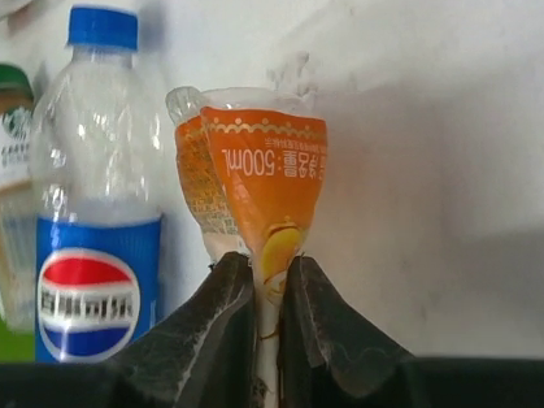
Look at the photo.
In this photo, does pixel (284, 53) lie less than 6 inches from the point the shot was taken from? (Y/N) N
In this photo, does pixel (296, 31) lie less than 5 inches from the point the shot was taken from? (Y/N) N
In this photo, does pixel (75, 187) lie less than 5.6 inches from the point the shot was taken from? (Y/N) N
